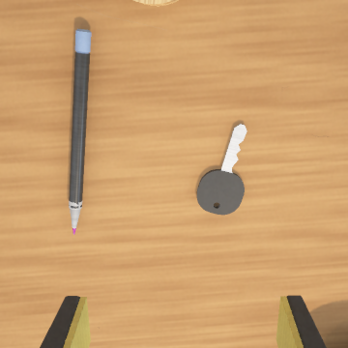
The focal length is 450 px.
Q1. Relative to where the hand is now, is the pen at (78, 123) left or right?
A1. Left, as far as I can tell.

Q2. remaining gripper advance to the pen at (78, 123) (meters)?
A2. Still 0.12 meters.

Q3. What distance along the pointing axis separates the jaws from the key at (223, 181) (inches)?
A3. 5 inches in the pointing direction.

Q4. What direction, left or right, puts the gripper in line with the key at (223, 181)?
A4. Pretty sure it's right.

